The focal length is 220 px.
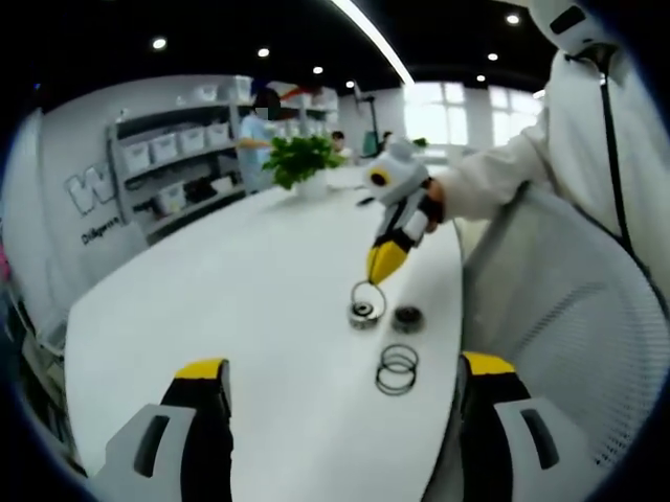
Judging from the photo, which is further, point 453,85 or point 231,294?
point 453,85

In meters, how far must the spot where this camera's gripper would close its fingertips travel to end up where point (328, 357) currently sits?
0.150

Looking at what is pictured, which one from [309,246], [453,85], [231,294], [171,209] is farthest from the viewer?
[453,85]

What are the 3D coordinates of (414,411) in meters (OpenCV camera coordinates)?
(0.073, 0.153, 0.173)

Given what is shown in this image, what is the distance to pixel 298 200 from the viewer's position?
0.996m

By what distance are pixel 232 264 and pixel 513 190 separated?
0.609 meters

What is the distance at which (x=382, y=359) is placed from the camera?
23.8 centimetres

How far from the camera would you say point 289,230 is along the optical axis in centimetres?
64.7

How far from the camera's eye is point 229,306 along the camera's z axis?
35.5cm

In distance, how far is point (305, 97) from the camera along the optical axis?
299.4cm

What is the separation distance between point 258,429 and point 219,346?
14.9 centimetres

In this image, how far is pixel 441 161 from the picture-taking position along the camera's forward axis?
8.828 ft

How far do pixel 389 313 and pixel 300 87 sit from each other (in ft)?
15.012

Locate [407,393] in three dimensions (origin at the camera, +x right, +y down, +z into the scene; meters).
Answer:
(0.070, 0.143, 0.192)

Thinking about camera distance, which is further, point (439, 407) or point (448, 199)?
point (448, 199)

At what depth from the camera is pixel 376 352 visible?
0.248 metres

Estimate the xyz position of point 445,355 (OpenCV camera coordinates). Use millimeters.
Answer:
(125, 117, 225)

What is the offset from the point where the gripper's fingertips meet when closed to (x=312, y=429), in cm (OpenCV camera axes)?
(-3.1, 11.0, 5.3)

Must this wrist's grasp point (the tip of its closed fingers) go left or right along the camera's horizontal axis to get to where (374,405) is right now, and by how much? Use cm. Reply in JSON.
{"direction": "right", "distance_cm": 3.1}

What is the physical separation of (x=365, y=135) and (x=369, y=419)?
87.82 inches

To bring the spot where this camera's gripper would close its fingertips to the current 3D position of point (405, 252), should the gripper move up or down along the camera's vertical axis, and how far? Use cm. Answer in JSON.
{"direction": "up", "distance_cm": 6.3}

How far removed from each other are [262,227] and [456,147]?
4.920 meters

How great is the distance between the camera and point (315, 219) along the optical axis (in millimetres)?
708

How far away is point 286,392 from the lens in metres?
0.208

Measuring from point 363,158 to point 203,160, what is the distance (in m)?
1.996

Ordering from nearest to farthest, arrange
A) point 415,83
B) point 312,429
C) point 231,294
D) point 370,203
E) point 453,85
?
point 312,429 < point 231,294 < point 370,203 < point 453,85 < point 415,83

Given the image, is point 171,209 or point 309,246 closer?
point 309,246
